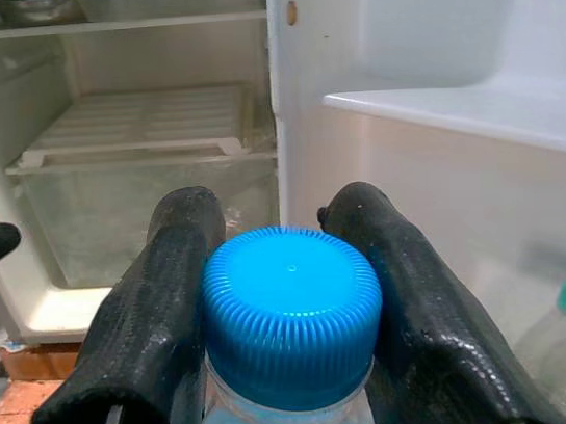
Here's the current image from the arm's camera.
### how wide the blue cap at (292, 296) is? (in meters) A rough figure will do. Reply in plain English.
The blue cap at (292, 296) has a width of 0.03m.

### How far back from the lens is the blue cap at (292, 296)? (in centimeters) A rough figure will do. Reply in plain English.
From the lens, the blue cap at (292, 296) is about 6cm away.

